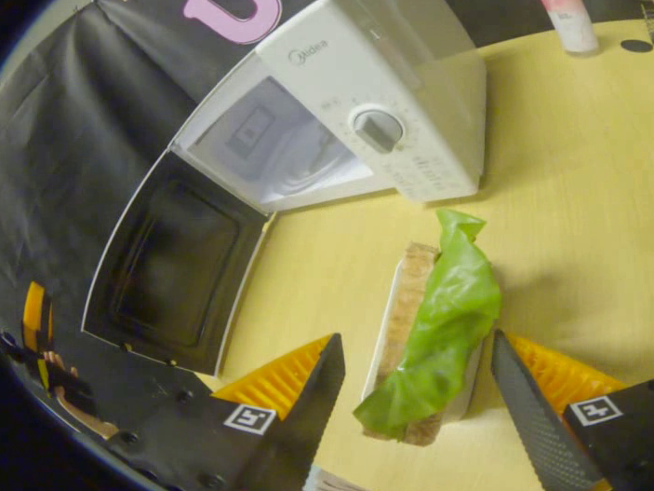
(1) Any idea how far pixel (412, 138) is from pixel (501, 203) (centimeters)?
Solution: ~11 cm
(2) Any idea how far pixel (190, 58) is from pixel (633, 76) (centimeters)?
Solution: ~104 cm
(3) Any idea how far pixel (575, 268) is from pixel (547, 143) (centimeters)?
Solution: ~15 cm
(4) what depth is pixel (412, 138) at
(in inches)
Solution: ~9 in
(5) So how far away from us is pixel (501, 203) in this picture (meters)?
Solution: ~0.23 m
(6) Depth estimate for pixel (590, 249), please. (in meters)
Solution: ~0.16 m
